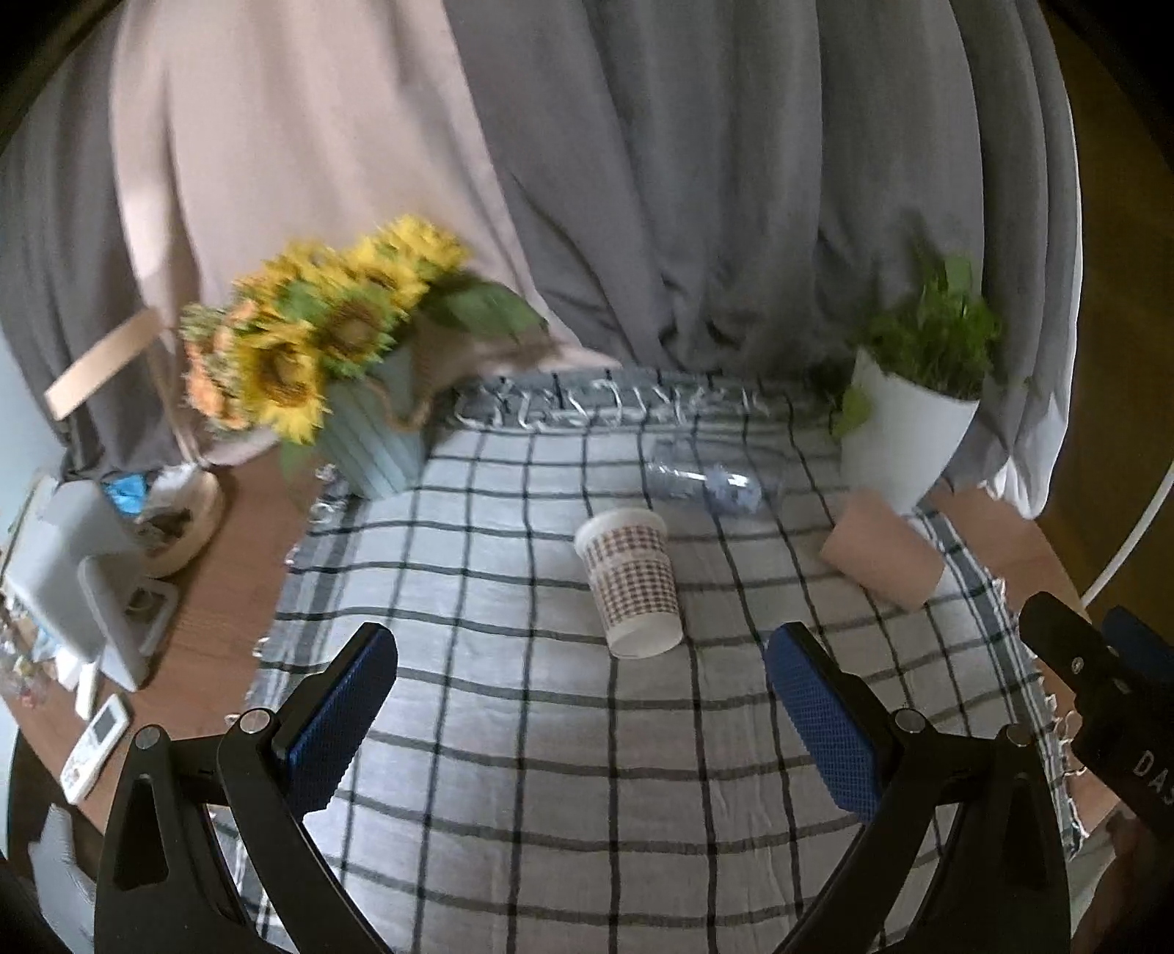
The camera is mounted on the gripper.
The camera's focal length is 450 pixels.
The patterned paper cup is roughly 5.7 cm across.
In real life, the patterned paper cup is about 11.1 cm long.
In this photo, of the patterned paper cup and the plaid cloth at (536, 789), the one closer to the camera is the plaid cloth.
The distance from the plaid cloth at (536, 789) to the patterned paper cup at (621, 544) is 18.3 cm.
